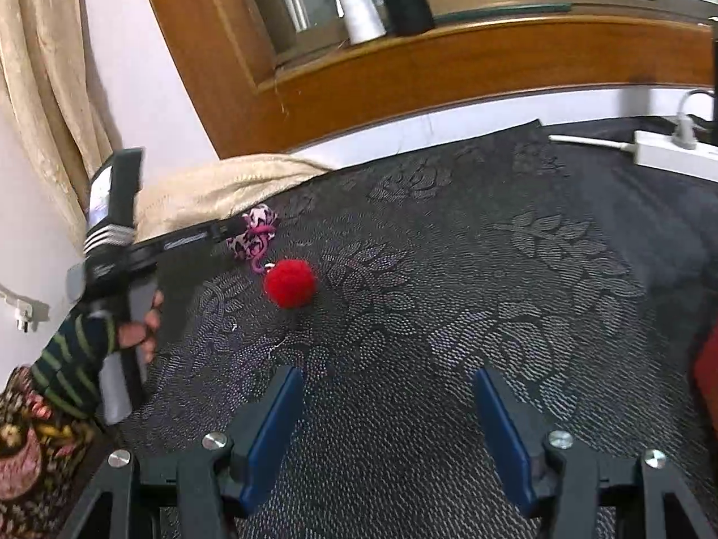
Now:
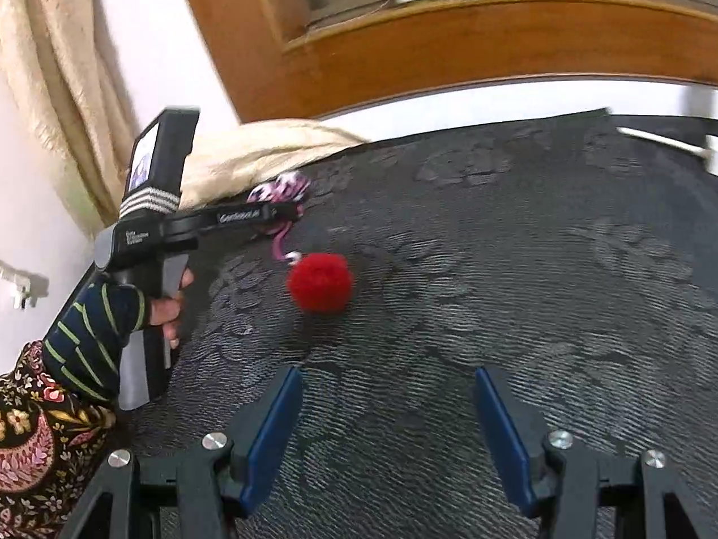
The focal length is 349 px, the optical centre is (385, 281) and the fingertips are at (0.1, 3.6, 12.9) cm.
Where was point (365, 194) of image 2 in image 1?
[328, 213]
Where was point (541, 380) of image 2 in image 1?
[463, 340]
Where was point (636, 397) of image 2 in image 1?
[546, 347]
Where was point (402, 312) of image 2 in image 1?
[356, 301]
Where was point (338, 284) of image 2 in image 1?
[303, 281]
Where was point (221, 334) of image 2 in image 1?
[212, 333]
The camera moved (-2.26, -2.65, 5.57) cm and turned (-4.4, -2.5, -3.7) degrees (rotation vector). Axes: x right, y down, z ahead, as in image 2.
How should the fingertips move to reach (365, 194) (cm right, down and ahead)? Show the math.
Same point in image 1: (328, 213)
Lens distortion: too large to triangulate
Estimated depth ≈ 33.6 cm
Right of the camera ≈ -2.0 cm
Down from the camera ≈ -8.6 cm
From the fingertips = (right, down, depth) - fingertips = (-2.0, -8.6, 33.6) - (0.1, 3.6, 12.9) = (-2.1, -12.2, 20.7) cm
Between the fingers? no
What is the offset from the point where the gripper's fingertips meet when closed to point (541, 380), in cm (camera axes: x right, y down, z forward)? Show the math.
Same point in image 1: (463, 340)
Lens distortion: too large to triangulate
Estimated depth ≈ 16.1 cm
Right of the camera ≈ 8.0 cm
Down from the camera ≈ 5.0 cm
From the fingertips = (right, down, depth) - fingertips = (8.0, 5.0, 16.1) - (0.1, 3.6, 12.9) = (7.9, 1.4, 3.2) cm
Between the fingers? no
